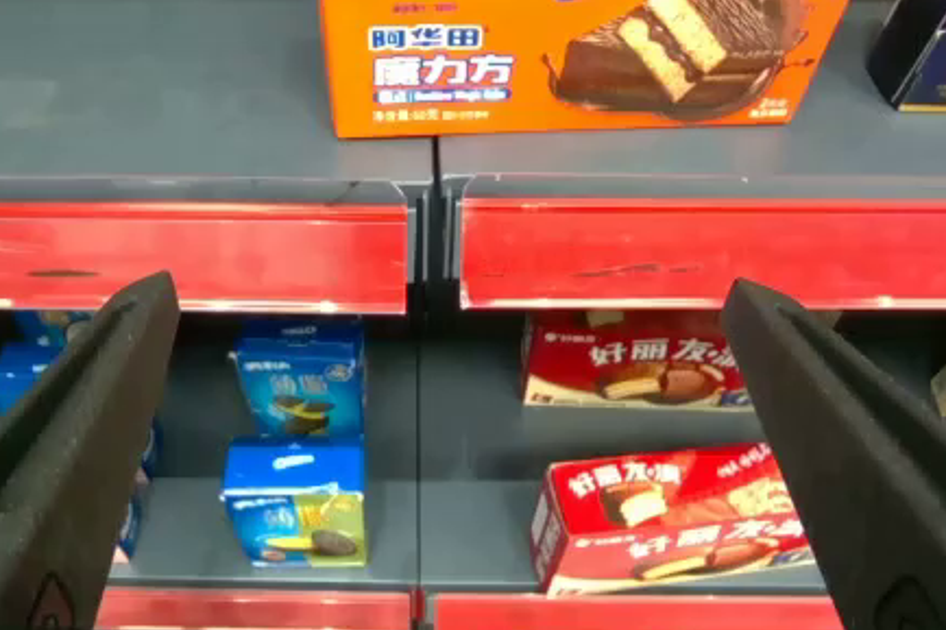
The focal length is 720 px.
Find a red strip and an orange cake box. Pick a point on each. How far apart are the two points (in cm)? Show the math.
Red strip: pixel (59, 256), depth ≈ 25.9 cm
Orange cake box: pixel (583, 27), depth ≈ 24.0 cm
Difference across the image ≈ 19.9 cm
Depth difference = 25.9 - 24.0 = 1.9 cm
Straight-line distance = sqrt(difference across the image^2 + depth difference^2) = sqrt(19.9^2 + 1.9^2) = 20.0 cm
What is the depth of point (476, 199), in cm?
25.0
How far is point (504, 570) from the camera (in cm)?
57.2
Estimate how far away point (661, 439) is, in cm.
64.1
